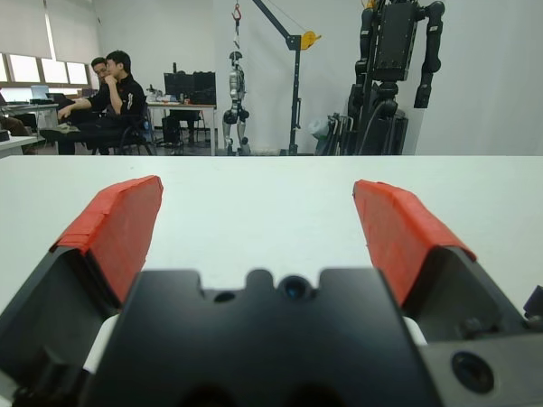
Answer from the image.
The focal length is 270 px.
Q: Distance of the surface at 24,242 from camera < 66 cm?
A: Yep
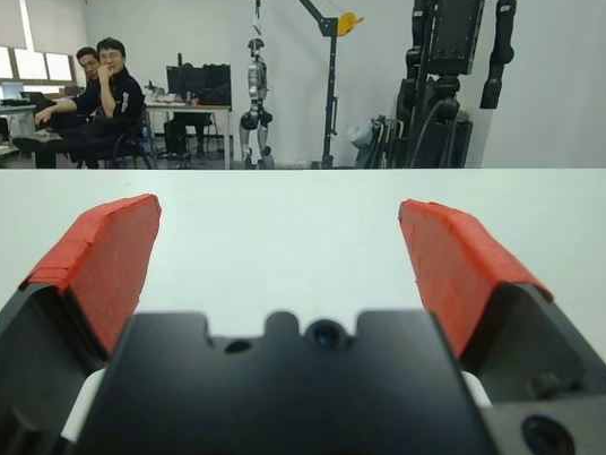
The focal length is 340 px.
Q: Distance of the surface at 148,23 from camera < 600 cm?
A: Yep
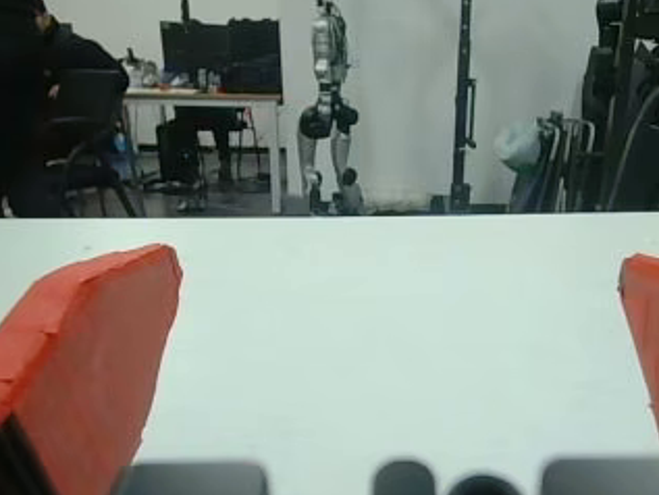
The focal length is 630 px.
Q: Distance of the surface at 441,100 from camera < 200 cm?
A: Nope
